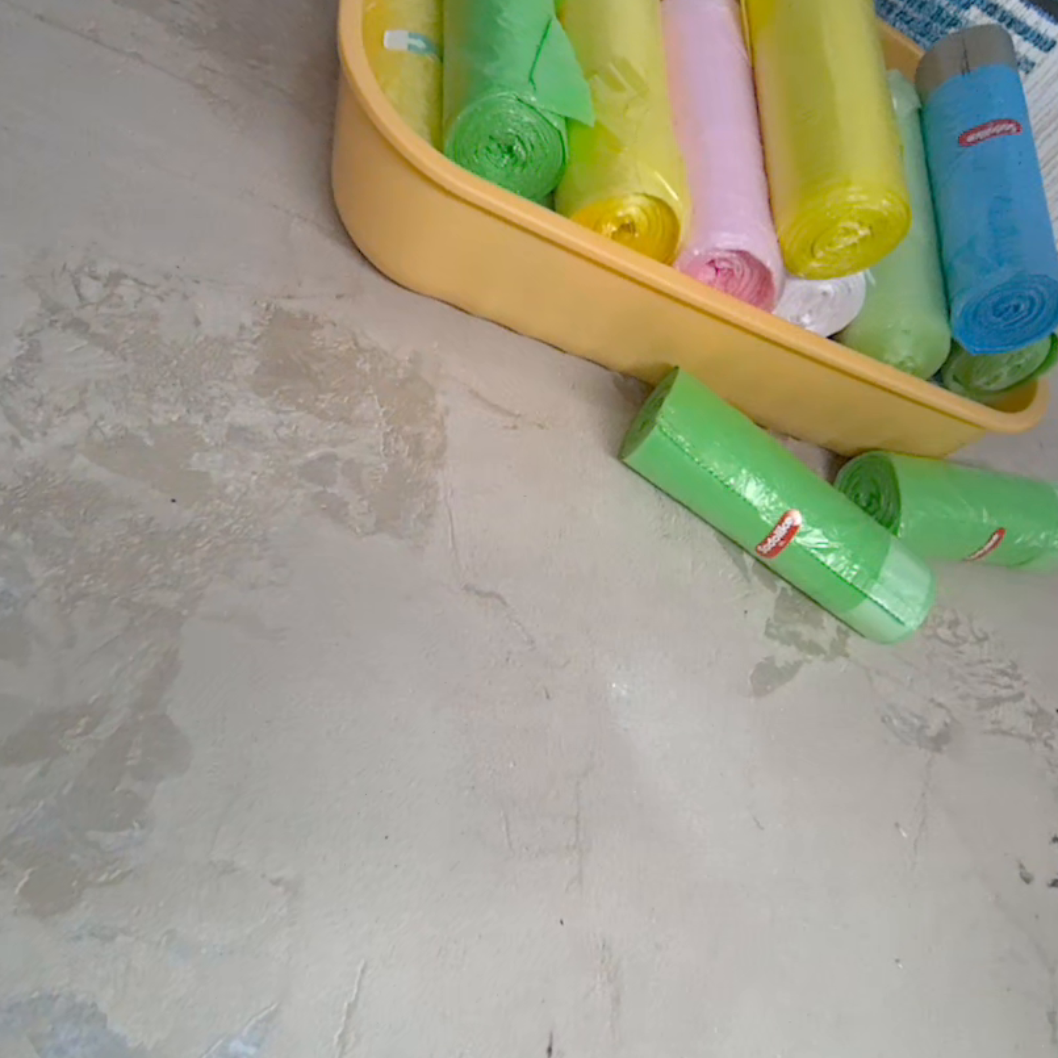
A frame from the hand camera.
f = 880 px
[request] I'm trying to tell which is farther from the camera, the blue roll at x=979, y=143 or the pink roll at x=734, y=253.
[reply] the blue roll
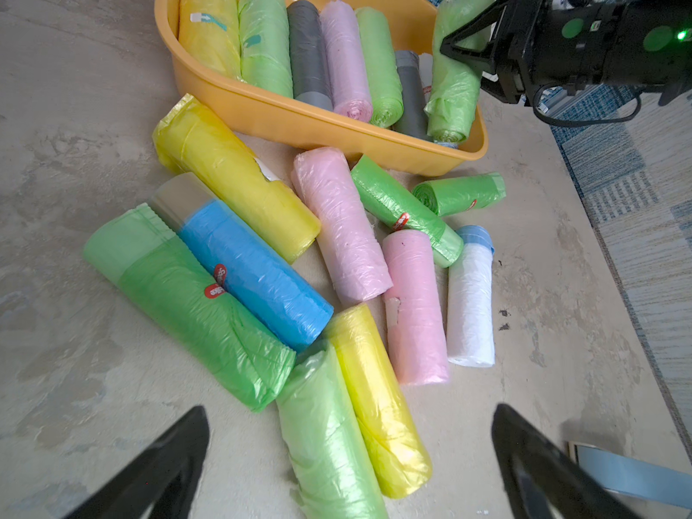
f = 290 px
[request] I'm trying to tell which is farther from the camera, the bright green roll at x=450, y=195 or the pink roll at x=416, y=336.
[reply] the bright green roll
